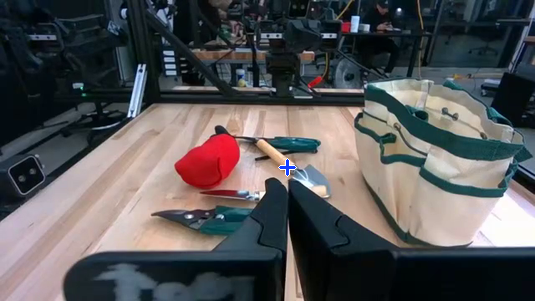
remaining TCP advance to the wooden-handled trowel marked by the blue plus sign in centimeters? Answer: 30.4 cm
